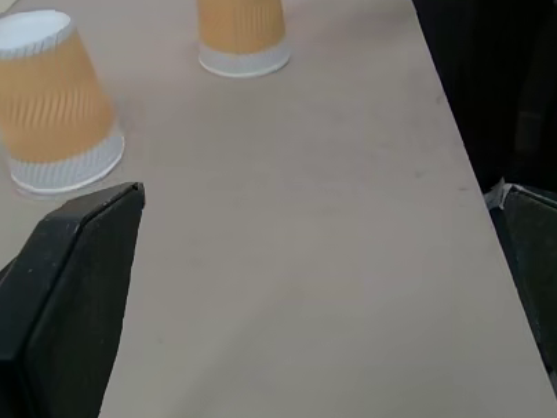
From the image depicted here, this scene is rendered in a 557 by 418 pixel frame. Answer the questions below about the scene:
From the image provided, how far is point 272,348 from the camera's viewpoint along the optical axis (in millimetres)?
228

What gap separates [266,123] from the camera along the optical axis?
350 millimetres

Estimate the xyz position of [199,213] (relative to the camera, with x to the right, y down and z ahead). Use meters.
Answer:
(-0.042, 0.002, 0.290)

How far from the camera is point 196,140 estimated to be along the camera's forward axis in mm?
339

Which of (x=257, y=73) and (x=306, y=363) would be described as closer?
(x=306, y=363)

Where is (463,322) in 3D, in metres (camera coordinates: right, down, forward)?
(0.078, 0.047, 0.232)

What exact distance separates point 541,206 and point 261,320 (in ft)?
0.535

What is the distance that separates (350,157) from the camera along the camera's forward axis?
1.044ft

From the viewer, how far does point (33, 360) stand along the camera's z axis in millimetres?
62

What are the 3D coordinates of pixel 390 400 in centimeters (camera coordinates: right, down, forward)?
(4.2, 7.1, 20.8)

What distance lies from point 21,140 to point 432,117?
0.244m

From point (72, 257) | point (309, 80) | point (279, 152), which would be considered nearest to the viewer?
point (72, 257)

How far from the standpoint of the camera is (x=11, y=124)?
0.288 meters

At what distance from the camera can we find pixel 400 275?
0.829ft

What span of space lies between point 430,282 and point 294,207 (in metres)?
0.080

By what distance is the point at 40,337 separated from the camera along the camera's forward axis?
63 mm

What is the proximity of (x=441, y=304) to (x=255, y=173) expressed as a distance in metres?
0.127

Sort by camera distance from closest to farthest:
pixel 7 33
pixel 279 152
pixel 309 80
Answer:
1. pixel 7 33
2. pixel 279 152
3. pixel 309 80

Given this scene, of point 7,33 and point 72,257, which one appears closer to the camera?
point 72,257

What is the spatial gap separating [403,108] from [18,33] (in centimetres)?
23.3

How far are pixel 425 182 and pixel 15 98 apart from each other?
0.222 m

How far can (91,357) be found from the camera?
0.255ft

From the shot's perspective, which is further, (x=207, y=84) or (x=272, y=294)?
(x=207, y=84)
